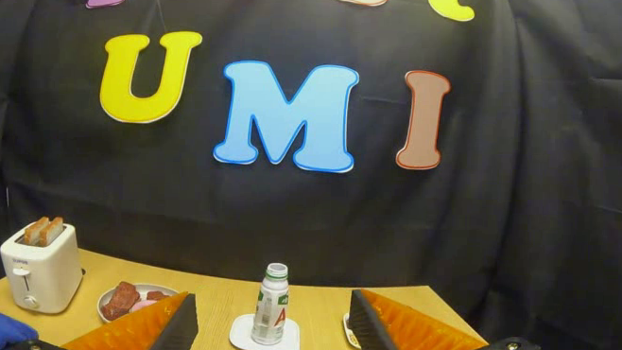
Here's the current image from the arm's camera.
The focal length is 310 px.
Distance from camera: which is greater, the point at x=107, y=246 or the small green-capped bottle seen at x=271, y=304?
The point at x=107, y=246, I'd say.
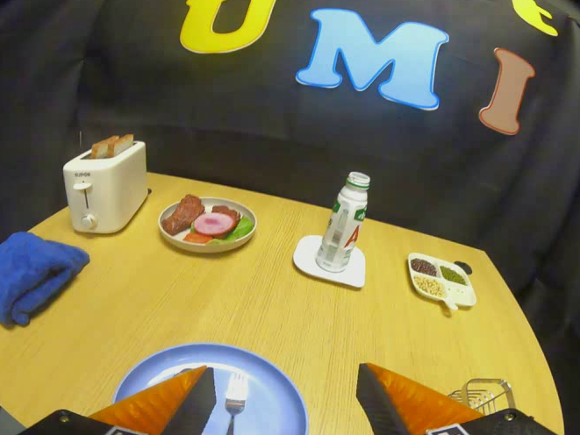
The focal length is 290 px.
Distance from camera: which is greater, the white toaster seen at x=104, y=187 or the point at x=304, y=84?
The point at x=304, y=84, I'd say.
